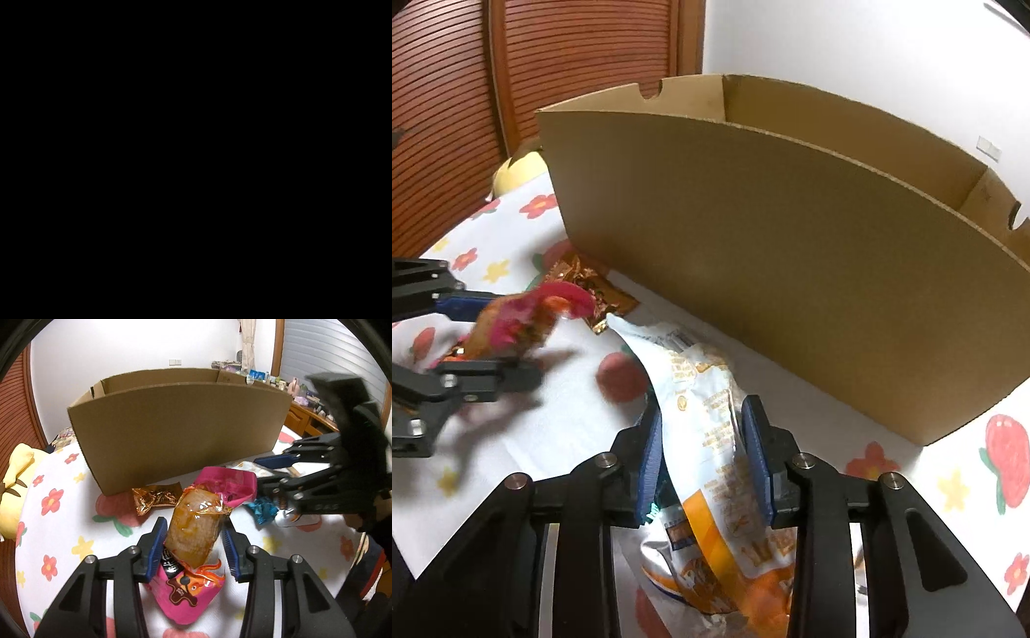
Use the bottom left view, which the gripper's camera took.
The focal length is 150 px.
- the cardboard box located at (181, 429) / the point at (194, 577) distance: 0.136 m
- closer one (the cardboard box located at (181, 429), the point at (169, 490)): The cardboard box located at (181, 429)
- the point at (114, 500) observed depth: 0.170 m
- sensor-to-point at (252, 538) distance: 0.148 m
